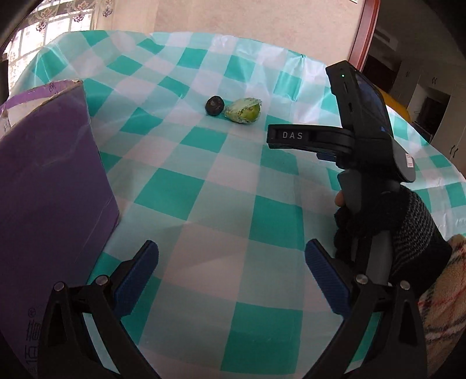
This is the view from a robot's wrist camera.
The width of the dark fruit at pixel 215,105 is 4 cm.
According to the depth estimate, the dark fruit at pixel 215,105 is 31 cm from the camera.
